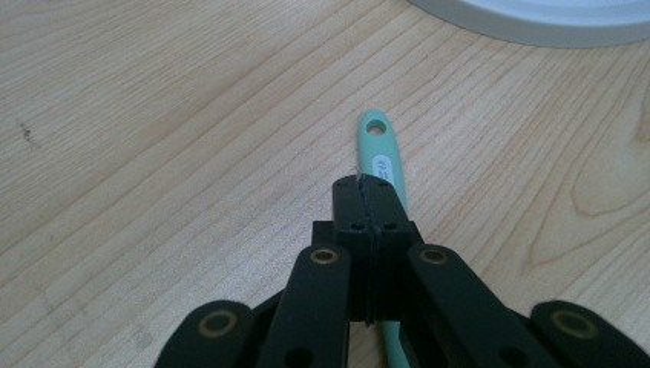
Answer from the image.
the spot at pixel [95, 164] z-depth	0.133 meters.
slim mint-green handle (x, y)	[382, 154]
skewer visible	No.
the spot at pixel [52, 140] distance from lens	0.137 meters.
